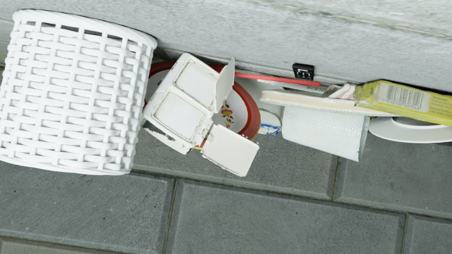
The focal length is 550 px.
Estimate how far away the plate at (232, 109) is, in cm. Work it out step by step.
Edge pixels: (149, 76), (259, 113)
Physical span across the line of sight ~ 19.7 cm
Span in the image = sqrt((259 - 149)**2 + (113 - 76)**2) = 116 px
Distance = focal length * physical span / span in the image = 550 * 19.7 / 116 = 93.4 cm
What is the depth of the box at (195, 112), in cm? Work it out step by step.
Edge pixels: (233, 58), (234, 174)
Physical span across the line of sight ~ 17.4 cm
Span in the image = sqrt((234 - 233)**2 + (174 - 58)**2) = 116 px
Distance = focal length * physical span / span in the image = 550 * 17.4 / 116 = 82.5 cm
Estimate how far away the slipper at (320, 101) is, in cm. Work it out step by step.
Edge pixels: (260, 98), (393, 114)
Physical span across the line of sight ~ 23.1 cm
Span in the image = sqrt((393 - 260)**2 + (114 - 98)**2) = 134 px
Distance = focal length * physical span / span in the image = 550 * 23.1 / 134 = 94.8 cm
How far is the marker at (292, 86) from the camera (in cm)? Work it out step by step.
Edge pixels: (258, 82), (327, 87)
Physical span across the line of sight ~ 12.8 cm
Span in the image = sqrt((327 - 258)**2 + (87 - 82)**2) = 69 px
Distance = focal length * physical span / span in the image = 550 * 12.8 / 69 = 102.0 cm
